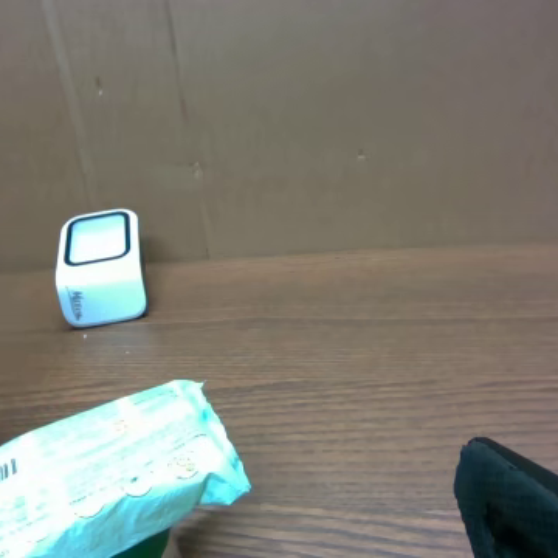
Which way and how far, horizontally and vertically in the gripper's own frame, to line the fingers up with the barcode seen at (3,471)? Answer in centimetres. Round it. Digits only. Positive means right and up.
[-9, -9]

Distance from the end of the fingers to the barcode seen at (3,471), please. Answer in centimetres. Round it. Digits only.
15

